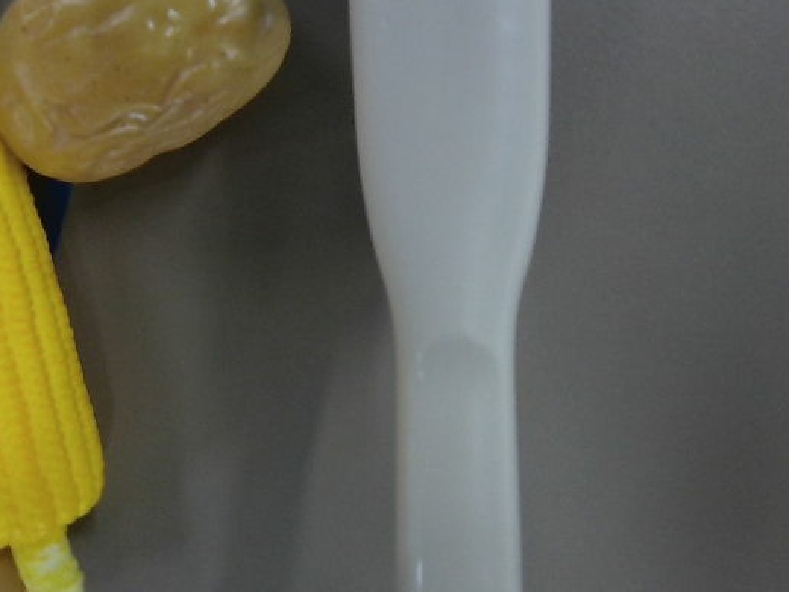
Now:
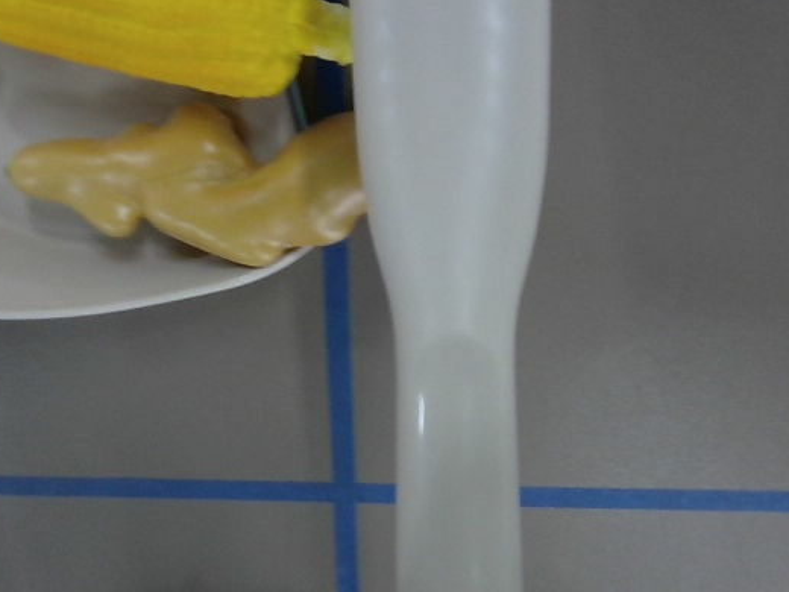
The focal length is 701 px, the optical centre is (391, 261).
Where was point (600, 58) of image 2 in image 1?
[271, 445]
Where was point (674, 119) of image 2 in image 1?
[328, 519]
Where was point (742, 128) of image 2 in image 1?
[388, 545]
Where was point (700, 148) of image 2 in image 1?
[347, 552]
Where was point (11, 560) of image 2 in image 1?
out of view
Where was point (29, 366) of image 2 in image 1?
out of view
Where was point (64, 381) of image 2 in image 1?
out of view
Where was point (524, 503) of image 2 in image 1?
out of view
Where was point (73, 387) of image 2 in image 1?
out of view
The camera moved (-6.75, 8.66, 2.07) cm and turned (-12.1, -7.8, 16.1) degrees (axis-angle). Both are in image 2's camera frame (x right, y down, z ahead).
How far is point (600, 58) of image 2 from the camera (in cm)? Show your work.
In image 1: (271, 445)
Lens distortion: small
Corrected for the turn = (271, 445) rotated by (12.1, 7.8, -16.1) degrees = (402, 305)
Parallax in y = 305 - 58 = 247 px
Pixels from centre = 305 - 261 = 44 px
Depth = (focal length * move down - pixels from centre * move ahead) / parallax = (701 * 8.66 - 44 * 2.07) / 247 = (6070.66 - 91.08) / 247 = 5979.58 / 247 = 24.2 cm
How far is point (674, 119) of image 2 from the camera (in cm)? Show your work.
In image 1: (328, 519)
Lens distortion: small
Corrected for the turn = (328, 519) rotated by (12.1, 7.8, -16.1) degrees = (474, 357)
Parallax in y = 357 - 119 = 238 px
Pixels from centre = 357 - 261 = 96 px
Depth = (focal length * move down - pixels from centre * move ahead) / parallax = (701 * 8.66 - 96 * 2.07) / 238 = (6070.66 - 198.72) / 238 = 5871.94 / 238 = 24.7 cm
